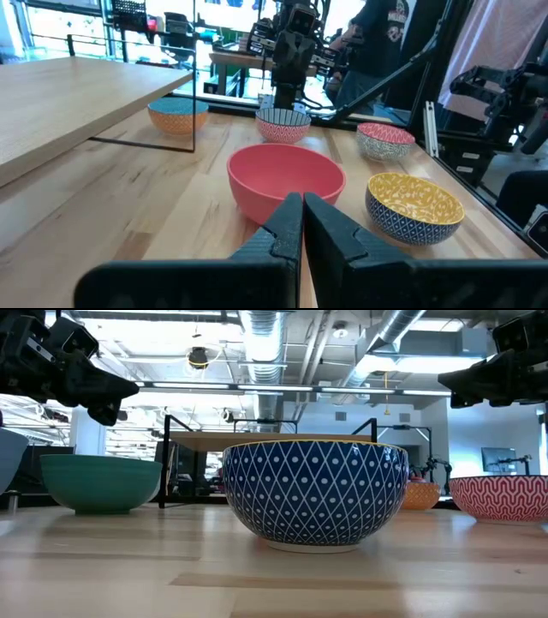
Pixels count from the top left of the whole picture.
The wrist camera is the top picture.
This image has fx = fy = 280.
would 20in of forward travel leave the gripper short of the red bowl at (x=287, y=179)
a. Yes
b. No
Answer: b
